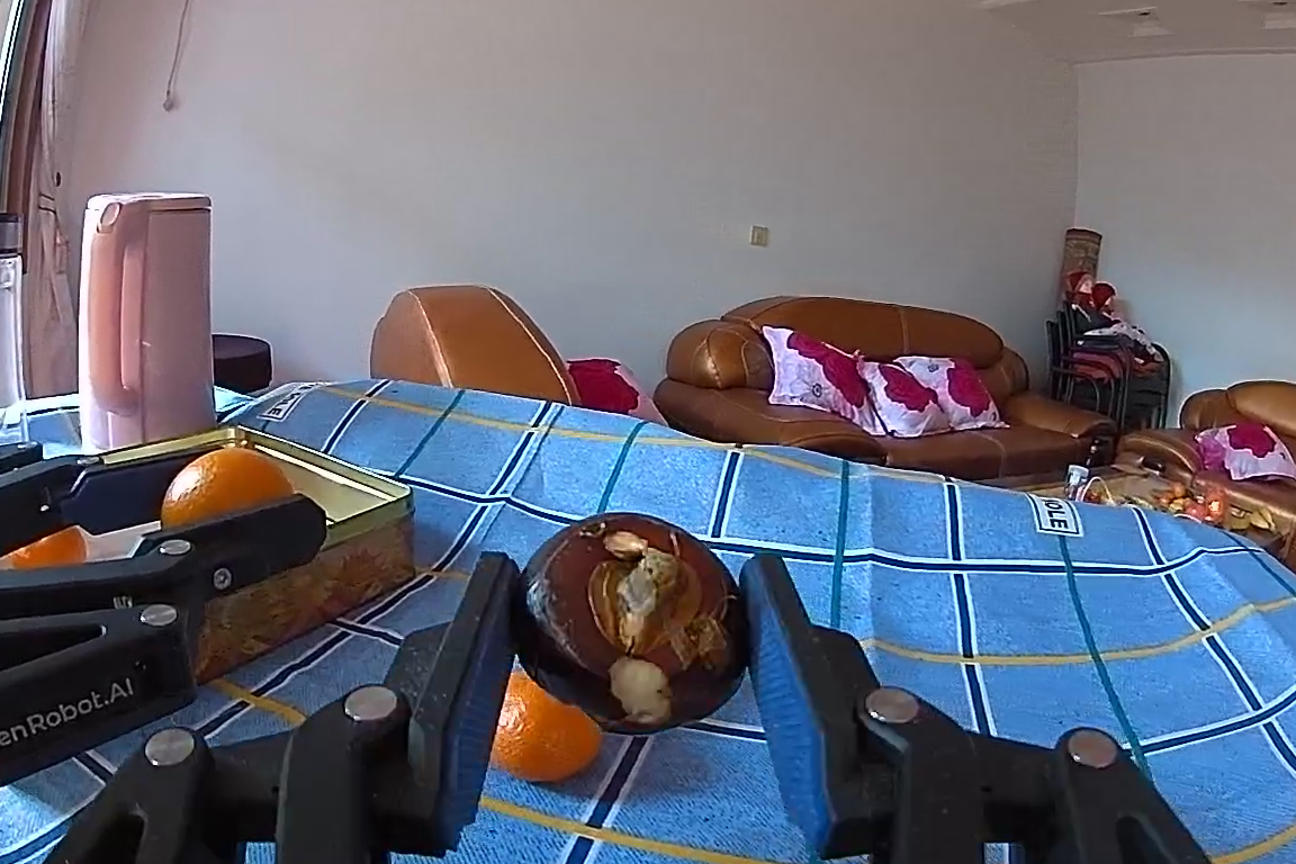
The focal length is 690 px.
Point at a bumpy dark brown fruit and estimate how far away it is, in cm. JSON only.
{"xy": [631, 627], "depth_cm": 10.0}
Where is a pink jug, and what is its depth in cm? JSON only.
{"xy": [144, 261], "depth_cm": 44.5}
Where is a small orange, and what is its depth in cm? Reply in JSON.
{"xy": [232, 479], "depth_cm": 15.7}
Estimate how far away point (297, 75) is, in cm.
217.2
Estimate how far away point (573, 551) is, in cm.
11.1
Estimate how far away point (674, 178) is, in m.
2.800
